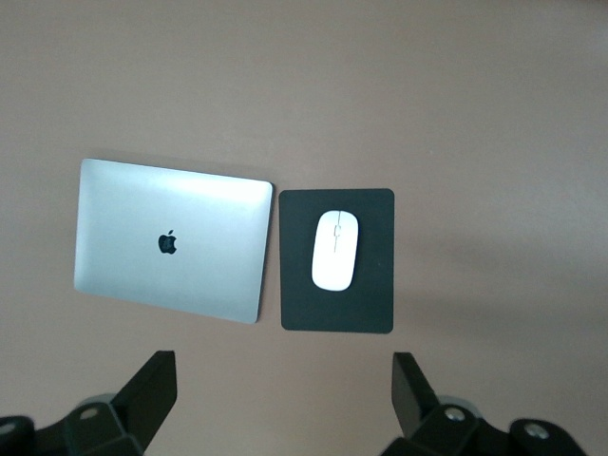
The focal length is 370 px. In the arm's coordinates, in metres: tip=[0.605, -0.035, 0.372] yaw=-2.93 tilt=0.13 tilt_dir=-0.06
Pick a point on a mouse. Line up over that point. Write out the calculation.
Mouse: at (334, 256)
Where the gripper would land: (333, 262)
Error right in the image ≈ 0.002 m
Error up in the image ≈ 0.009 m
Image right, in the arm's axes = (cos(yaw), sin(yaw)) = (cos(-2.93), sin(-2.93)) = (-0.978, -0.210)
Image up, in the arm's axes = (-sin(yaw), cos(yaw)) = (0.210, -0.978)
Move = error right · image right + error up · image up = 0.002 · (-0.978, -0.210) + 0.009 · (0.210, -0.978) = (0.000, -0.009) m
Goal = tip + move = (0.605, -0.035) + (0.000, -0.009) = (0.605, -0.044) m
Length of the move = √(0.000² + (-0.009)²) = 0.009 m
Lined up before the move (within 0.02 m)? 0.009 < 0.02, so yes
